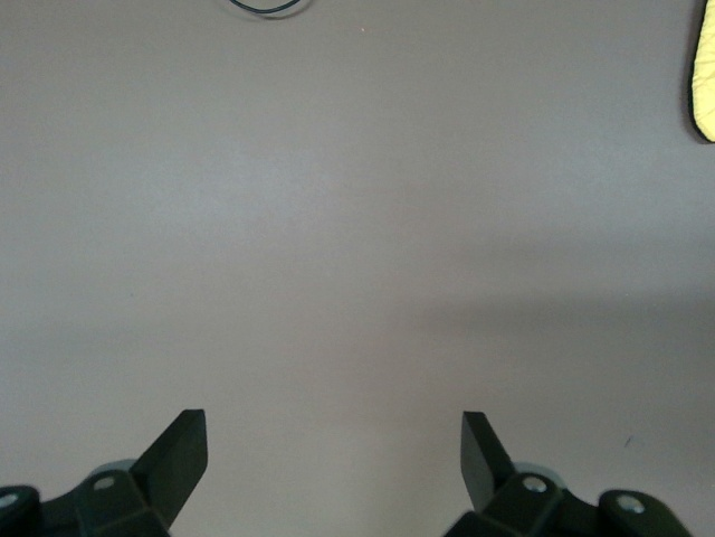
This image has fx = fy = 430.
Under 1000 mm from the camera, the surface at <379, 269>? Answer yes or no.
yes
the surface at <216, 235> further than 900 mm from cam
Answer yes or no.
no
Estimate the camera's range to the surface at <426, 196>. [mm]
Roughly 586 mm.
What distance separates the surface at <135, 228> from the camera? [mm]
Its depth is about 611 mm.
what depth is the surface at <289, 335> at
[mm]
About 621 mm.
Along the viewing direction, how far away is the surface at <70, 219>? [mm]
It's 613 mm away.
